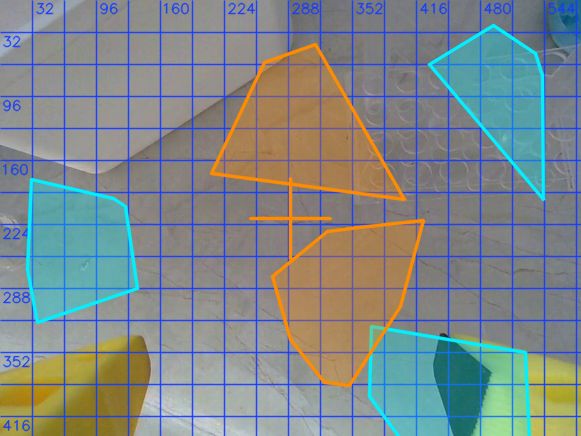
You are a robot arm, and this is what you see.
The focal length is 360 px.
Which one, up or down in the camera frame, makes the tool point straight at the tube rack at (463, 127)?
up
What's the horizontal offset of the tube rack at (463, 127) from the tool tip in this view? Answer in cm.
right 11.1
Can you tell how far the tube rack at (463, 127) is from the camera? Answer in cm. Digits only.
22.8
